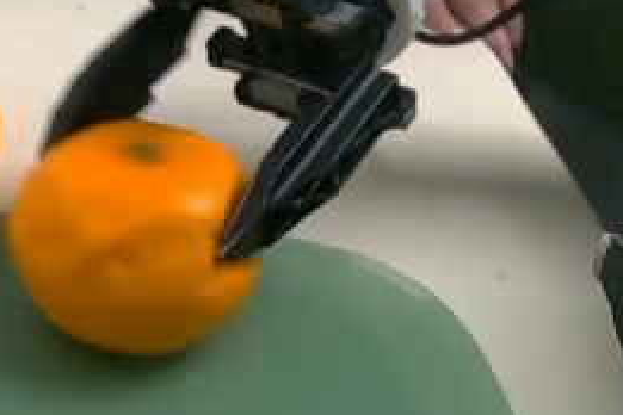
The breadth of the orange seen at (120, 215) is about 0.059 metres.
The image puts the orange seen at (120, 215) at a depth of 0.255 metres.
